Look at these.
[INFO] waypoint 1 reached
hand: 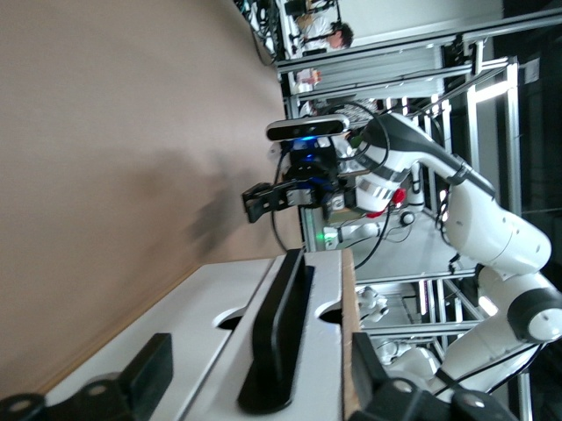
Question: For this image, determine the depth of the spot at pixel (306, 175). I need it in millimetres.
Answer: roughly 467 mm

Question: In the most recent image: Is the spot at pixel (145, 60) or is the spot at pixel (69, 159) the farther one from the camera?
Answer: the spot at pixel (145, 60)

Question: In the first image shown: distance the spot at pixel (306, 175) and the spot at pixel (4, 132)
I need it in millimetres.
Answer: roughly 327 mm

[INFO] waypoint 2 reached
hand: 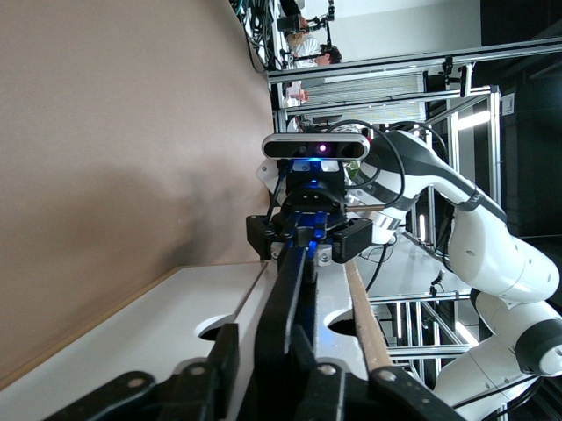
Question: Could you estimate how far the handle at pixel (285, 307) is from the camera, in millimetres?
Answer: roughly 147 mm

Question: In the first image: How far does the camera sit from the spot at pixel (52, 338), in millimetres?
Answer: roughly 232 mm

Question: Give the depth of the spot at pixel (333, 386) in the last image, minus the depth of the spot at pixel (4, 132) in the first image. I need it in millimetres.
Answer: -111 mm

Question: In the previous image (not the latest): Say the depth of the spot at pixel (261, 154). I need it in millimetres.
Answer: roughly 925 mm

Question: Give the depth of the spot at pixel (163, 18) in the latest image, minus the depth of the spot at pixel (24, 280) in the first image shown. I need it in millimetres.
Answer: 212 mm

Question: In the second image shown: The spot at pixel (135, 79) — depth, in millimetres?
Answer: roughly 350 mm

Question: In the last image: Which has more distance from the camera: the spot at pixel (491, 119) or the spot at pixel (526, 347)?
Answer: the spot at pixel (491, 119)

